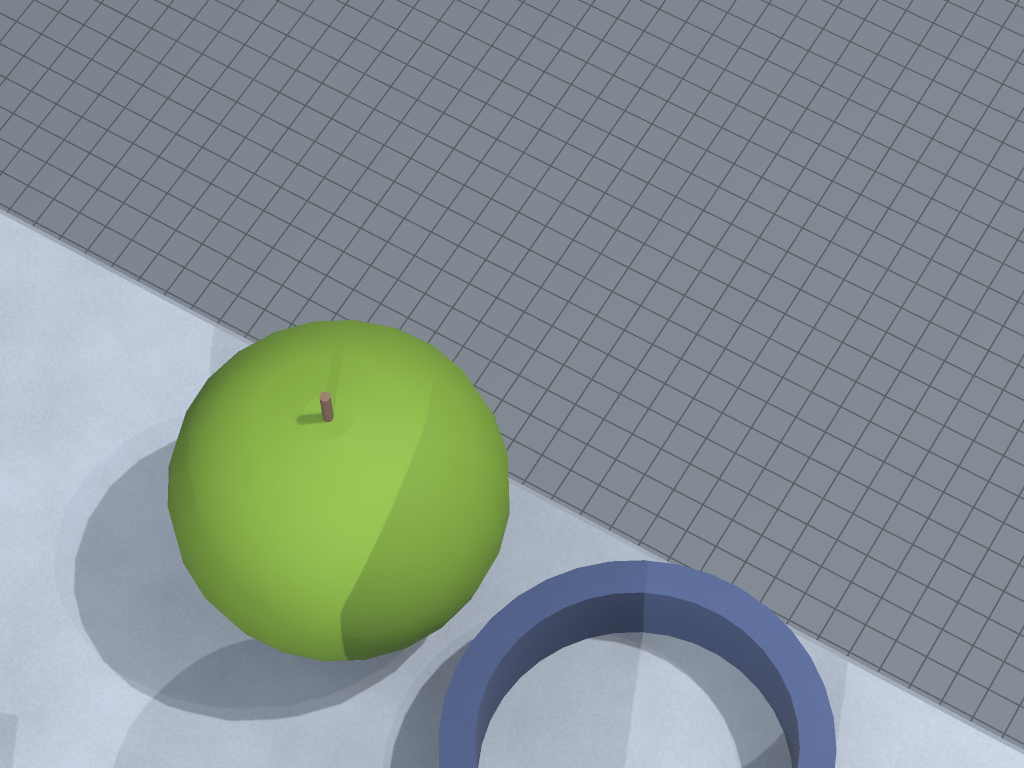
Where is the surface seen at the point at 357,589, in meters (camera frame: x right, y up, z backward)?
(-0.035, -0.047, -0.679)

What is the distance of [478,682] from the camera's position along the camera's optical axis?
70.4cm

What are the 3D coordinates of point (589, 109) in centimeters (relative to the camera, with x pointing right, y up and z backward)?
(4.0, 14.3, -154.7)

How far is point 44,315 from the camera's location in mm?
780

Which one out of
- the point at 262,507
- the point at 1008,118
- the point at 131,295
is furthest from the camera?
the point at 1008,118

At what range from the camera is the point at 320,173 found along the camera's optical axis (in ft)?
5.03

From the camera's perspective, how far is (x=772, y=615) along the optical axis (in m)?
0.71

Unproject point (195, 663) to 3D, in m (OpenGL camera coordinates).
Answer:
(-0.078, -0.069, -0.733)

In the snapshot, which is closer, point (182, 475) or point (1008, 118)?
point (182, 475)

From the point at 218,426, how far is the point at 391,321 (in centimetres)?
80.4

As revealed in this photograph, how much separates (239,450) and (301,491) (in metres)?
0.02

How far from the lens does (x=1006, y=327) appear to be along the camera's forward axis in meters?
1.48

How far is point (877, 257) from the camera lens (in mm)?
1502

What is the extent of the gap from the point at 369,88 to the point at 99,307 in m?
0.79

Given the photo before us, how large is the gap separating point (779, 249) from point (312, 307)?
238mm

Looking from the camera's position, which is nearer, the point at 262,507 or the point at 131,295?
the point at 262,507

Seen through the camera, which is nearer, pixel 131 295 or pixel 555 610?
pixel 555 610

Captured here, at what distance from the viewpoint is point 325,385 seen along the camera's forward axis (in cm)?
68.4

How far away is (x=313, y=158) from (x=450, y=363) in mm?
840

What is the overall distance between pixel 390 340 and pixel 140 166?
858mm

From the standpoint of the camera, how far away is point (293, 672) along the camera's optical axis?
732mm

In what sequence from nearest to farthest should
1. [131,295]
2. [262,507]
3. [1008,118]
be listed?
[262,507]
[131,295]
[1008,118]

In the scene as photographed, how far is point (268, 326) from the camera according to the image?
149.0cm
